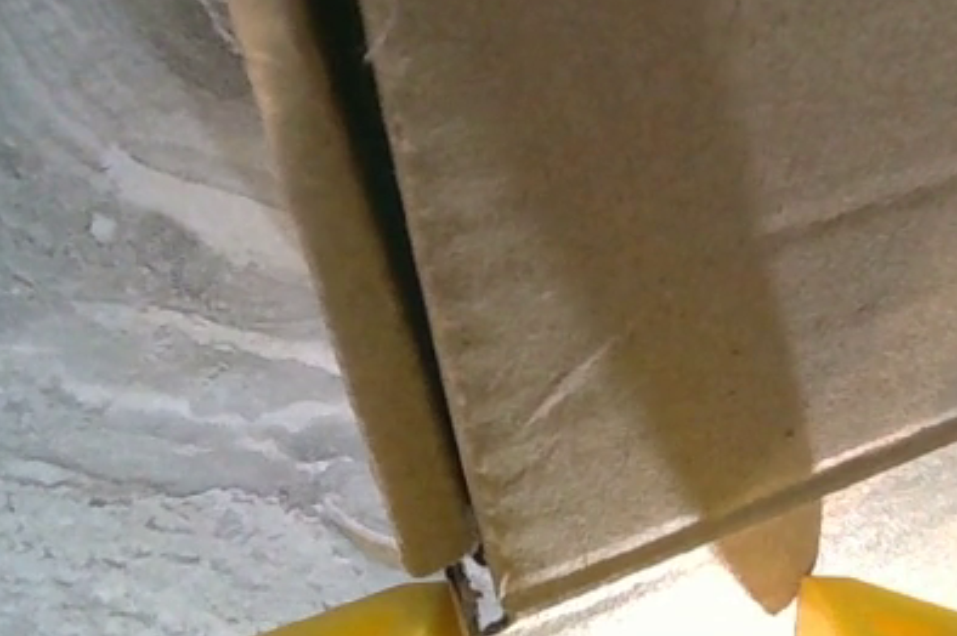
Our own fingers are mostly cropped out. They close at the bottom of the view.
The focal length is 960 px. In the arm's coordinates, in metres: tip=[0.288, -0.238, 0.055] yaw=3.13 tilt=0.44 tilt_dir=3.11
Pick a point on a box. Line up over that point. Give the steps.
Box: pixel (853, 78)
Where the gripper would land: (619, 626)
Offset right in the image ≈ 0.014 m
Offset up in the image ≈ 0.054 m
Image right, in the arm's axes = (cos(yaw), sin(yaw)) = (cos(3.13), sin(3.13)) = (-1.000, 0.012)
Image up, in the arm's axes = (-sin(yaw), cos(yaw)) = (-0.012, -1.000)
Move = offset right · image right + offset up · image up = 0.014 · (-1.000, 0.012) + 0.054 · (-0.012, -1.000) = (-0.015, -0.054) m
Goal = tip + move = (0.288, -0.238) + (-0.015, -0.054) = (0.273, -0.292) m
Length of the move = √((-0.015)² + (-0.054)²) = 0.056 m
Lined up to begin with (within 0.02 m)? 0.056 ≥ 0.02, so no
